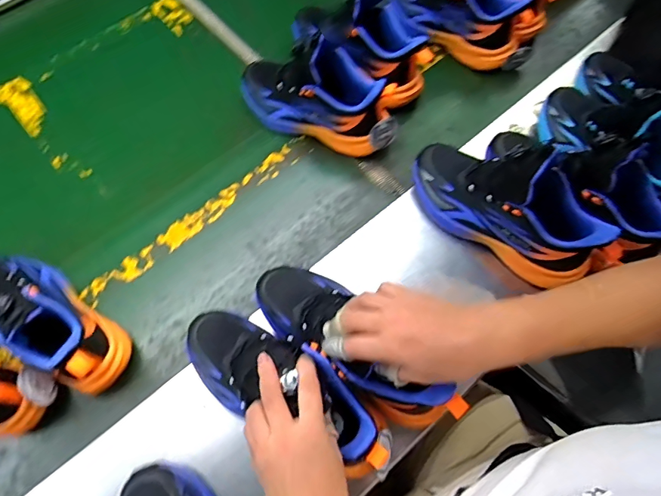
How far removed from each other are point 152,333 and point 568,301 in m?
0.483

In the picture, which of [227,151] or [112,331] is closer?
[112,331]

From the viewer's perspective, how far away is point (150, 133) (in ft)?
2.333

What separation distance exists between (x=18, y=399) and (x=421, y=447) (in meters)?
0.459

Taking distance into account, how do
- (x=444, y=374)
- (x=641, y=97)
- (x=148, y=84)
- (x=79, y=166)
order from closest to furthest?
(x=444, y=374), (x=641, y=97), (x=79, y=166), (x=148, y=84)

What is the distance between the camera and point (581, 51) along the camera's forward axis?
0.759 meters

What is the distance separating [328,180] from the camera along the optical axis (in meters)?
0.662

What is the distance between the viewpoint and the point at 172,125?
71.8 centimetres

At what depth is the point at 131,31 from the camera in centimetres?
79.6

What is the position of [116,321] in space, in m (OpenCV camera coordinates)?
(-0.282, 0.097, 0.576)

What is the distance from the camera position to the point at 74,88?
743 mm

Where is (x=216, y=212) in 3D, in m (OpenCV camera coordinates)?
(-0.165, -0.051, 0.632)

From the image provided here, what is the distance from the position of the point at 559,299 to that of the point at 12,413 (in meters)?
0.565

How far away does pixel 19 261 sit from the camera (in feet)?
1.826

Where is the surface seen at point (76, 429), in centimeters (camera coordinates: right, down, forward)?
(-30.4, 21.8, 52.4)

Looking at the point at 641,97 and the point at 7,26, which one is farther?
the point at 7,26

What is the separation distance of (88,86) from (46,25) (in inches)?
9.04

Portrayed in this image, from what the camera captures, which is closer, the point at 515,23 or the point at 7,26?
the point at 515,23

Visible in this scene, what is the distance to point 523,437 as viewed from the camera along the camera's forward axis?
49.5 centimetres

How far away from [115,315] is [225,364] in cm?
21.1

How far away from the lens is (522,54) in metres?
0.705

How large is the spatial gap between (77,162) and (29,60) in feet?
1.119

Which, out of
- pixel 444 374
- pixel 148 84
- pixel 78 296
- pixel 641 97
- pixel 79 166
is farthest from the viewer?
pixel 148 84
